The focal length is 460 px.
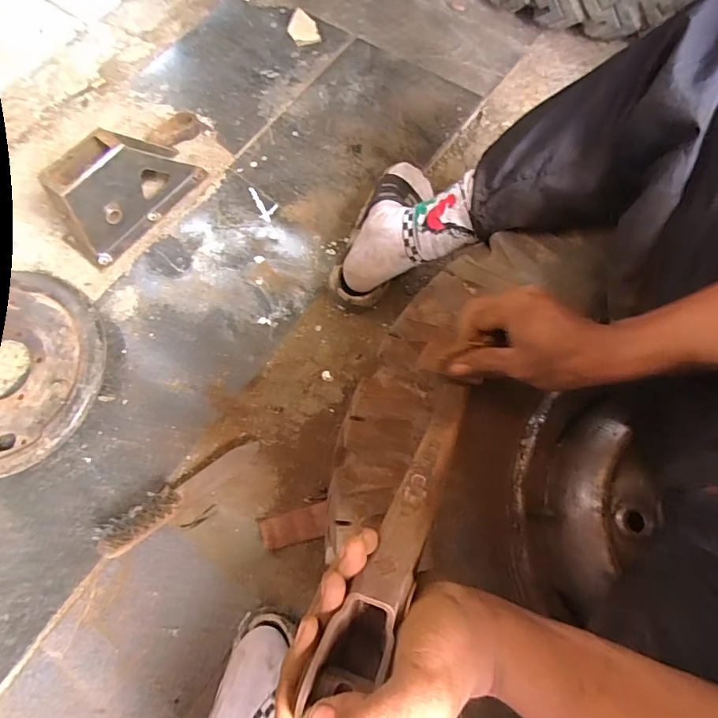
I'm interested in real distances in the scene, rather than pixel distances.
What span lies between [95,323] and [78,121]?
0.410 m

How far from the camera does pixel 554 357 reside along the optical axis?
36.0 cm

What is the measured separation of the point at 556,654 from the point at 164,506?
48.5 centimetres

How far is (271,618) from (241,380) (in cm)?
30.6

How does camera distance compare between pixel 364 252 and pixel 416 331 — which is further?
pixel 364 252

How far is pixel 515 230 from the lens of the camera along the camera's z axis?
1.717 ft

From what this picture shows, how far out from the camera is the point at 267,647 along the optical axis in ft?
1.562

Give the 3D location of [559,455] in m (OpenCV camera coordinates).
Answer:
(0.219, 0.105, 0.497)

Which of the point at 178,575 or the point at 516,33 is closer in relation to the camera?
the point at 178,575

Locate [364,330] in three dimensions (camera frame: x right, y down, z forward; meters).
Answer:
(0.009, -0.042, 0.688)

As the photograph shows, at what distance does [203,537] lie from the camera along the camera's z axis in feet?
1.932

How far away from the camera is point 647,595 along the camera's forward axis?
37.3 cm

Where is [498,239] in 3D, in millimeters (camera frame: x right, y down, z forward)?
(160, -137, 523)

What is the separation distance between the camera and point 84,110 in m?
0.798

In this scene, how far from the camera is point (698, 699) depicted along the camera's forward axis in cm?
22.2

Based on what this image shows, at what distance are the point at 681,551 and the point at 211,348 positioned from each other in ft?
1.924

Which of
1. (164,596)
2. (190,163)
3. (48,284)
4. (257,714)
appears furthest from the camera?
(190,163)

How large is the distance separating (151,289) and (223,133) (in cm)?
31.2

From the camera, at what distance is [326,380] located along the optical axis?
2.186ft

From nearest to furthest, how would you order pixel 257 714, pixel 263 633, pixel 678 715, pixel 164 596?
pixel 678 715
pixel 257 714
pixel 263 633
pixel 164 596

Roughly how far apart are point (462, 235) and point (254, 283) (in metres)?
0.327

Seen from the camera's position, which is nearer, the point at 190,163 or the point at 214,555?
the point at 214,555

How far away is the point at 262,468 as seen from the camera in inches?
24.49
